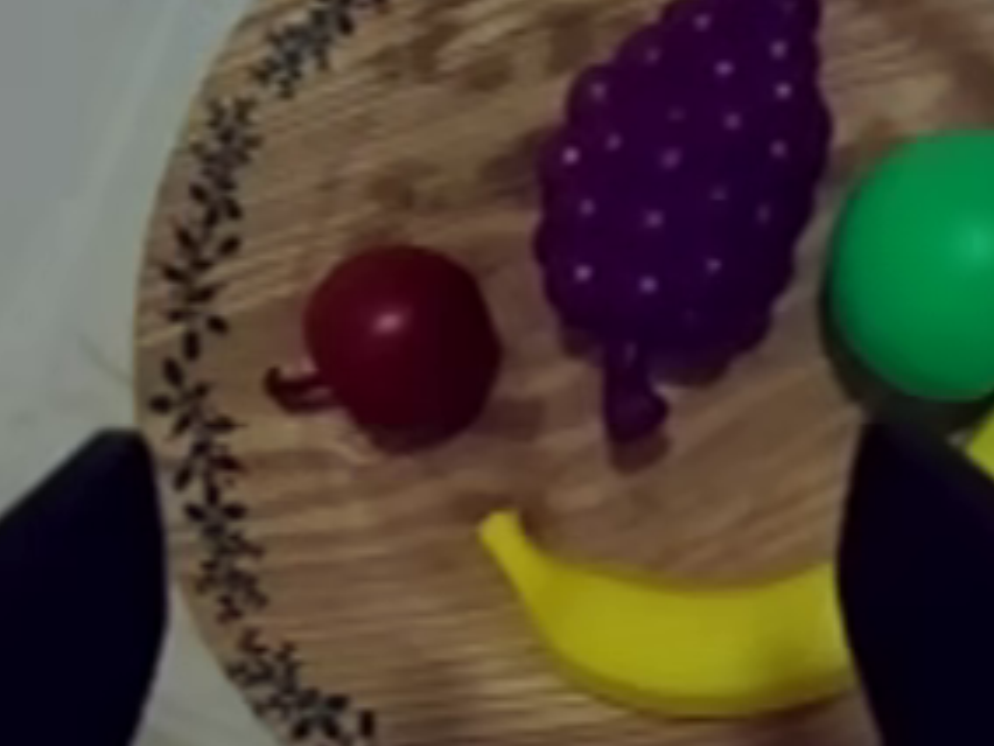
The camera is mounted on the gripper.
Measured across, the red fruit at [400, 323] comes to five centimetres.
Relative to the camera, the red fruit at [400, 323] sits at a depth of thirty-five centimetres.
